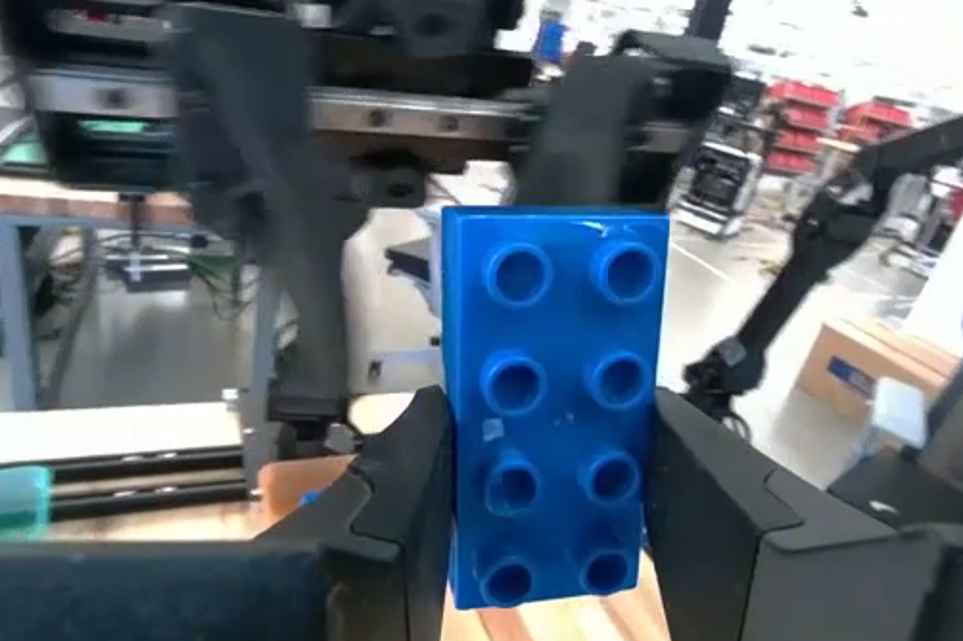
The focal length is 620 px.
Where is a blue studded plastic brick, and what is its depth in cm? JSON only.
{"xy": [551, 269], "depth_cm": 9.6}
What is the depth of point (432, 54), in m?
0.17
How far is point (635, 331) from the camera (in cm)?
10.0
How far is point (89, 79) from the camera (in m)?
0.15
